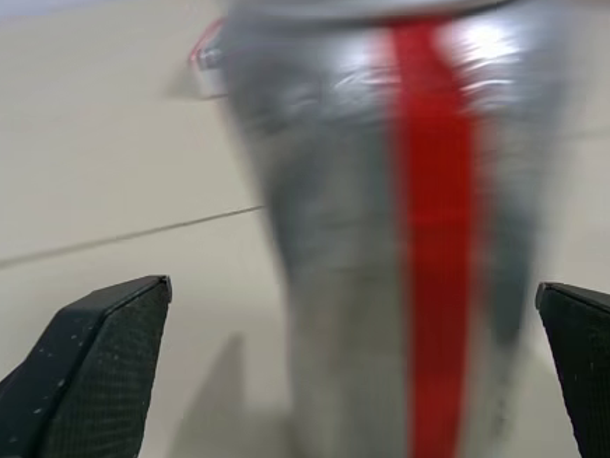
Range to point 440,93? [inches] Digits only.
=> 2.6
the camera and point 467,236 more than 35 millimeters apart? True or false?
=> true
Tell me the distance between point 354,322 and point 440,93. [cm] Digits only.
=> 3.7
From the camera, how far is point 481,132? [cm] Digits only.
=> 6.6
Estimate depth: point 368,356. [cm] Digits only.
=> 8.8
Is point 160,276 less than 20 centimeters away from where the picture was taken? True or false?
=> true
